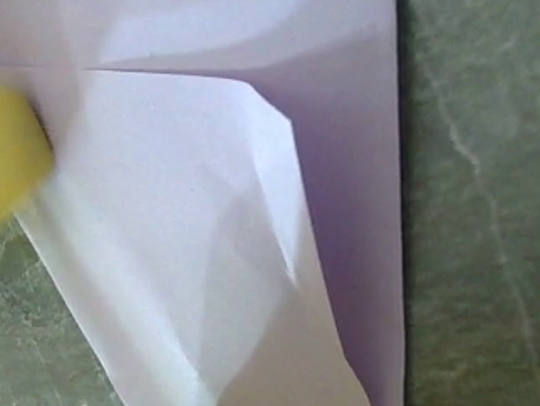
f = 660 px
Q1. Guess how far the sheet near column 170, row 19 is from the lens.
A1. 7.9 centimeters.

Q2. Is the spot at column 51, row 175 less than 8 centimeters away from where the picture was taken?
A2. Nope.

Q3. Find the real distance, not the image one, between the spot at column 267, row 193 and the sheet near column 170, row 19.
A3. 2.5 centimeters.

